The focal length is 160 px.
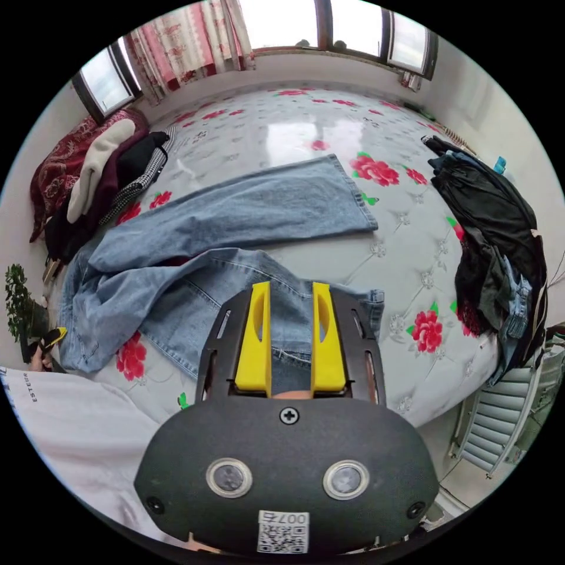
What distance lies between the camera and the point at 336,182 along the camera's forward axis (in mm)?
282

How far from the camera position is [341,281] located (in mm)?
231

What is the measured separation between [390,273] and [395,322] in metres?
0.08

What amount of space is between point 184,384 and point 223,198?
342 mm

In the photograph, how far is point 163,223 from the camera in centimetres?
29.1

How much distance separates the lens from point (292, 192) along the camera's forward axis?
278mm

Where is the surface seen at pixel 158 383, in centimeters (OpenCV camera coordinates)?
(-21.1, 15.8, 20.0)

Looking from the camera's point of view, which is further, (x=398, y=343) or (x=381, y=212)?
(x=381, y=212)

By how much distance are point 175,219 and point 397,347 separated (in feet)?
1.54

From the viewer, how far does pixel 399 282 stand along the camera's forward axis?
8.83 inches

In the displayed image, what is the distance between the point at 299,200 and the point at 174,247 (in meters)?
0.24

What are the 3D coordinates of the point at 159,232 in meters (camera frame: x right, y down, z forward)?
(-0.269, -0.121, 0.284)

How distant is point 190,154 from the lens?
1.230 ft

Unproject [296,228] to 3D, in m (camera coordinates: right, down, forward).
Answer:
(0.021, -0.097, 0.255)

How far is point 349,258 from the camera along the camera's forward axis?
0.24m

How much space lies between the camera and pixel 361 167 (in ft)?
0.99

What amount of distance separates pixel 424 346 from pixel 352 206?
0.27 m

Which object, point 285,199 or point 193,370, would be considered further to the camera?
point 285,199

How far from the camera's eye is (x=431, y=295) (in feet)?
0.70

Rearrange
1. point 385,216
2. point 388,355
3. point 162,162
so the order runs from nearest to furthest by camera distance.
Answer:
1. point 388,355
2. point 385,216
3. point 162,162

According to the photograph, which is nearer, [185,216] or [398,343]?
[398,343]

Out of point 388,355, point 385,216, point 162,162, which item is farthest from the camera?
point 162,162

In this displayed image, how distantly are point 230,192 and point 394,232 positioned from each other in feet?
1.07
